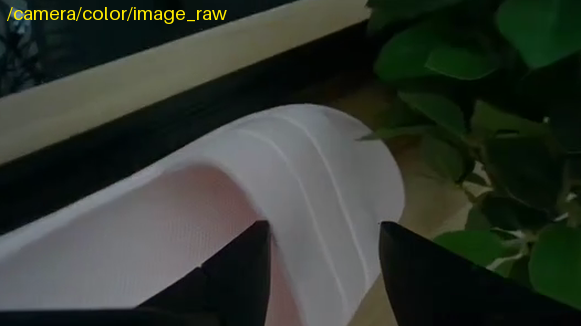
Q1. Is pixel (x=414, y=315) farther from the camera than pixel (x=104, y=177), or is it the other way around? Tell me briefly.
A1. For pixel (x=414, y=315) versus pixel (x=104, y=177), the deeper object is pixel (x=104, y=177).

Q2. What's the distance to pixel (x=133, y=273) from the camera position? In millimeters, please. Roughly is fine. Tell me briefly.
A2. The camera sees pixel (x=133, y=273) at a depth of 144 mm.

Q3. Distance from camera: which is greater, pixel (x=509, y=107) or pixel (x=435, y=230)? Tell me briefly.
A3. Of pixel (x=509, y=107) and pixel (x=435, y=230), the one sitting further away is pixel (x=435, y=230).

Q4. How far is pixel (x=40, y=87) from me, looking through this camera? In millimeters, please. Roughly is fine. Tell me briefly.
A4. Pixel (x=40, y=87) has a depth from the camera of 137 mm.

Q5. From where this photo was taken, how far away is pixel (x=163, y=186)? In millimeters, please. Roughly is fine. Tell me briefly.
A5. The depth of pixel (x=163, y=186) is 144 mm.

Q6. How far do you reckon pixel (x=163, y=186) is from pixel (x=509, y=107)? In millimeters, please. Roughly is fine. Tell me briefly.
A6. A straight line from pixel (x=163, y=186) to pixel (x=509, y=107) would be 125 mm long.

